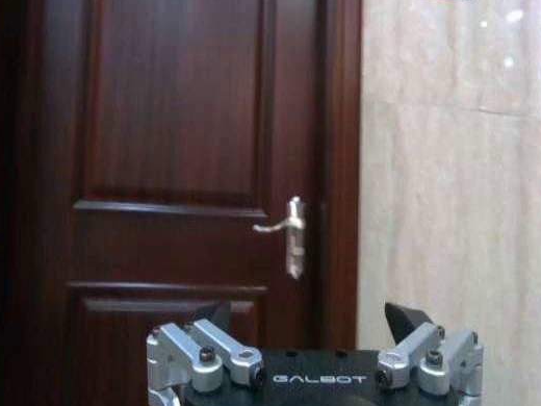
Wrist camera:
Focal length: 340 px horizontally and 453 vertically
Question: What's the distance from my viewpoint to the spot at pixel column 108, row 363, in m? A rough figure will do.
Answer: 0.78 m from the camera.

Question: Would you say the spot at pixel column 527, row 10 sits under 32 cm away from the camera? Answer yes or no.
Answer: No.

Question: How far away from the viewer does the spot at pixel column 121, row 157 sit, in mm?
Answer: Looks like 802 mm.

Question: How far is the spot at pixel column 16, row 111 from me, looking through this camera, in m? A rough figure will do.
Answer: Looks like 0.77 m.

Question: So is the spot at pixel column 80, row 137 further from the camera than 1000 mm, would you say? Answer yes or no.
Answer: No.

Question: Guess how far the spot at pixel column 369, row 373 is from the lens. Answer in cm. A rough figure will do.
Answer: Estimated at 13 cm.

